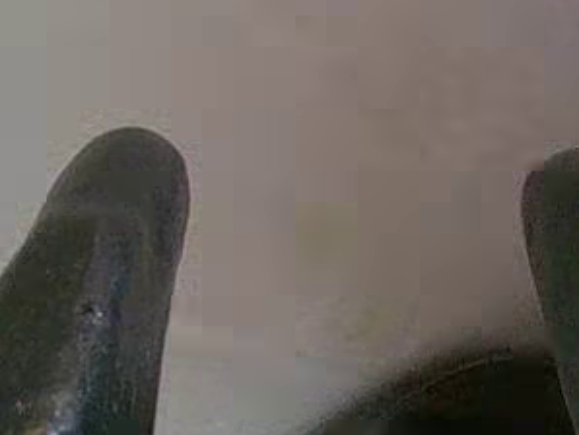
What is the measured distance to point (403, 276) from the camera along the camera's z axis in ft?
1.179

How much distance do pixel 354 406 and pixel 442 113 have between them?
0.189 metres

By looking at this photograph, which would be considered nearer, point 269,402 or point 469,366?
point 269,402

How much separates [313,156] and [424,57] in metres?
0.050

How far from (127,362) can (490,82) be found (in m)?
0.252

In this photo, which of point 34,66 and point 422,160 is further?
point 422,160

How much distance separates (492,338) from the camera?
1.535 feet

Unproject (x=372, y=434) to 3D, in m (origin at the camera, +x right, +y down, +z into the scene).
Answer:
(0.045, 0.116, 0.440)

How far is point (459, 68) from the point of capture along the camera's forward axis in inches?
10.99

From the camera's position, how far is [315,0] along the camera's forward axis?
0.716 feet

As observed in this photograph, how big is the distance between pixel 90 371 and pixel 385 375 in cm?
36.8

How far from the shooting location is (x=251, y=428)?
374mm

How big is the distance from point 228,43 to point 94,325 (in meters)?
0.156

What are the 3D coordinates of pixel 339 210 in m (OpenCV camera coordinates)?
(0.018, -0.003, 0.294)

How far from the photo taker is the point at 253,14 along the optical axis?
0.209 metres

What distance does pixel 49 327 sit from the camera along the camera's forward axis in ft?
0.210

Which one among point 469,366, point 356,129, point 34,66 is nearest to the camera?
point 34,66

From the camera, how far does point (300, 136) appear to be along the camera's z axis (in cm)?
25.3

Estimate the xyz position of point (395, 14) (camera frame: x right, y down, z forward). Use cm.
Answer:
(3.3, -6.3, 24.0)

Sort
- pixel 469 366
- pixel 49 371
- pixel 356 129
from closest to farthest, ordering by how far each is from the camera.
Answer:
pixel 49 371
pixel 356 129
pixel 469 366

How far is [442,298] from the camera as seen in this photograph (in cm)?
39.7

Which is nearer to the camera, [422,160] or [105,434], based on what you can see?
[105,434]
